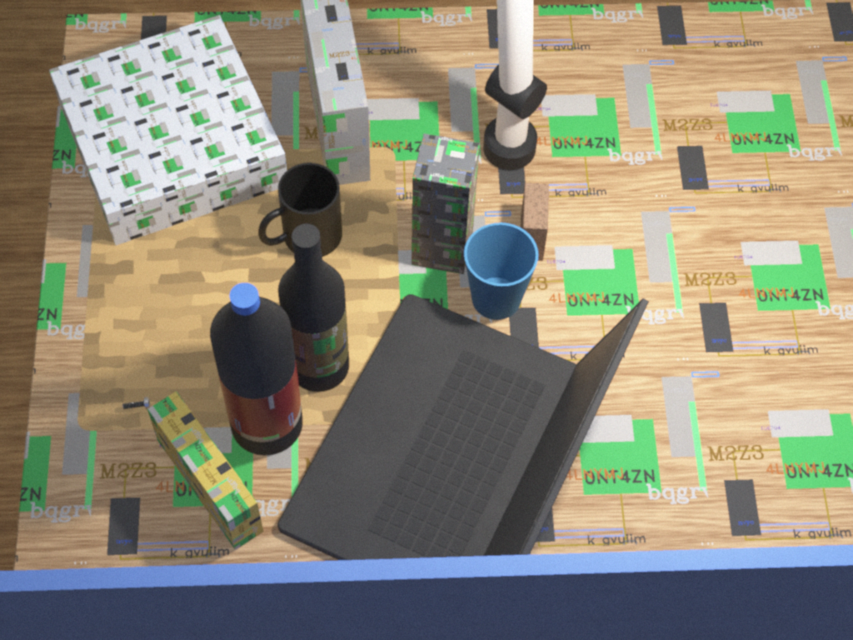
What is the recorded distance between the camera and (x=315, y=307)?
1715mm

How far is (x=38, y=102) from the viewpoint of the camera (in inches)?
122.73

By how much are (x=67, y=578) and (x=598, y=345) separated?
27.35 inches

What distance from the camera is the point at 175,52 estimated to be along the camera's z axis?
6.701ft

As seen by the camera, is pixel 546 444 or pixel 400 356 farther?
pixel 400 356

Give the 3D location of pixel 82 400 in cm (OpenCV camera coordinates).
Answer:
(-41.9, 9.8, 187.7)

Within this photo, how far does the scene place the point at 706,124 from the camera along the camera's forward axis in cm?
209.1

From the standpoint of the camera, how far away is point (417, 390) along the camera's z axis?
1.877 meters

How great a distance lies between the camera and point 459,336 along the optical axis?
1.914 m

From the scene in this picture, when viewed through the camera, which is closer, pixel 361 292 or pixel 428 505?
pixel 428 505

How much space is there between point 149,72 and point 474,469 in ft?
2.253

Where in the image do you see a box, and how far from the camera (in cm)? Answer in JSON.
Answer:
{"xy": [206, 470], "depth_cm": 173.6}

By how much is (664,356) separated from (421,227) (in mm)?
343

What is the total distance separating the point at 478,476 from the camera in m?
1.823

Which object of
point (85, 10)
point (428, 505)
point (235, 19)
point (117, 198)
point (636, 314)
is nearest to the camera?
point (636, 314)

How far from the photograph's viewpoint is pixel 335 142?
1948 millimetres

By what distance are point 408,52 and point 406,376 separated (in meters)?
0.510

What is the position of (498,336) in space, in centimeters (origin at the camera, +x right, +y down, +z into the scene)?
(9.0, 2.0, 191.5)
